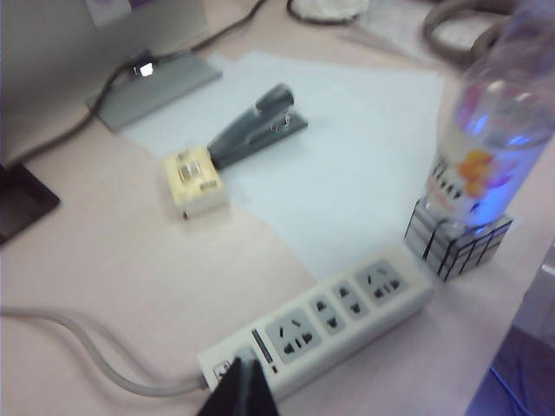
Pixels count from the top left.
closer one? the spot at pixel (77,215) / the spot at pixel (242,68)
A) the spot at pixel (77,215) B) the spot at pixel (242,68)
A
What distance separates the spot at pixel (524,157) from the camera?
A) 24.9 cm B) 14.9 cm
A
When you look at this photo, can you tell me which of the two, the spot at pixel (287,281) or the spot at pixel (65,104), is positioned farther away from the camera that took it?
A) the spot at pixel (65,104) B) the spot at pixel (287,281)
A
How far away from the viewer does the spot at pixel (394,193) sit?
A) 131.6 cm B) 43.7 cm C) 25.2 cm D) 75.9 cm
B
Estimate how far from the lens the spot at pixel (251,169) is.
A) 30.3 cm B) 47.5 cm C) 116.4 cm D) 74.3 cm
B
